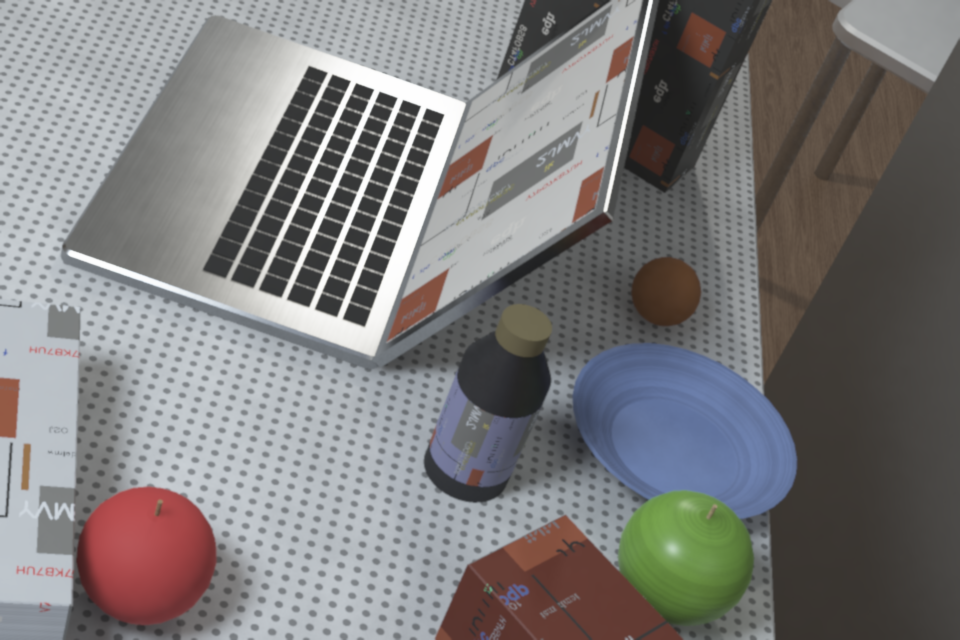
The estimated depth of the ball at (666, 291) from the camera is 1156 millimetres.
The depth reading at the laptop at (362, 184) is 1192 millimetres.
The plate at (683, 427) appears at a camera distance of 1112 millimetres.
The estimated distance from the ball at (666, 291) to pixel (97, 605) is 470 millimetres.
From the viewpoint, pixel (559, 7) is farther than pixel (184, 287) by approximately 226 millimetres.
